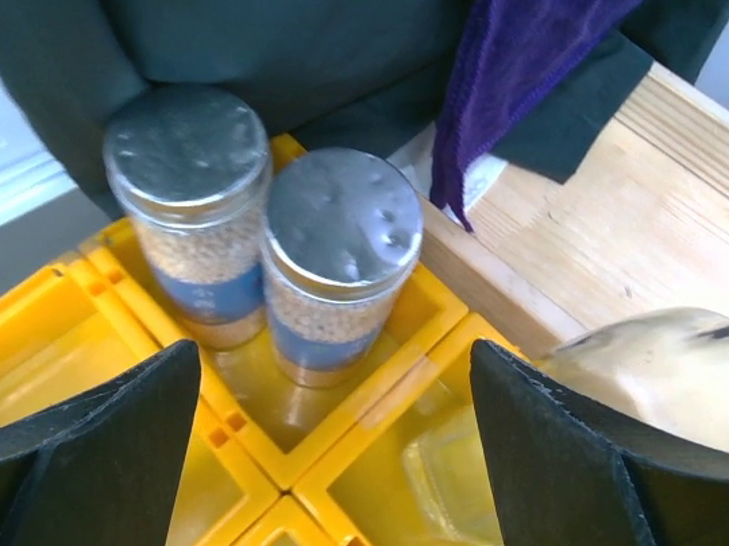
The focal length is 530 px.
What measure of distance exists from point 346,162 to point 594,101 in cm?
27.8

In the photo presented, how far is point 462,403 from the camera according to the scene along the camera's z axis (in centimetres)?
30.8

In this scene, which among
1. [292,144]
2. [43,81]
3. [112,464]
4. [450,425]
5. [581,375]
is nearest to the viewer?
[112,464]

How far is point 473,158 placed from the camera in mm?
351

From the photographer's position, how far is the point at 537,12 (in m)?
0.224

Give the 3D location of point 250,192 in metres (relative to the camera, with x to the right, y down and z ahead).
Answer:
(-0.041, -0.029, 0.189)

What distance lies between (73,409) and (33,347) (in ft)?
0.766

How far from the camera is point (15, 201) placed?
341 millimetres

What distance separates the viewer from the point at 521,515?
0.353ft

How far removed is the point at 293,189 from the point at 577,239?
0.848 ft

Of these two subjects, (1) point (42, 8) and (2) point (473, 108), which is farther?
(2) point (473, 108)

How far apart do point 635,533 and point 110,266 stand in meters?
0.233

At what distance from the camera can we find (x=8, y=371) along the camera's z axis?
0.921 ft

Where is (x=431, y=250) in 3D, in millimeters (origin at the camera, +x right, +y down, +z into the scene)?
(39, -13, 310)

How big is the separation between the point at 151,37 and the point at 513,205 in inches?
11.08

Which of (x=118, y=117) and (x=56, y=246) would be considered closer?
(x=118, y=117)

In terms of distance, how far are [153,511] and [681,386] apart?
11.6 centimetres

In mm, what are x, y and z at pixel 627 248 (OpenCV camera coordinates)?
(186, -17, 379)

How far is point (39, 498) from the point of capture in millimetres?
68

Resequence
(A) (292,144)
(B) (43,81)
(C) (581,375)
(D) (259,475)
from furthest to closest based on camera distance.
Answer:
(A) (292,144) → (D) (259,475) → (B) (43,81) → (C) (581,375)

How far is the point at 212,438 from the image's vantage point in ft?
0.706

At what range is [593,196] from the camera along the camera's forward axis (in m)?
0.394

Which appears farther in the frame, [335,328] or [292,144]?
[292,144]
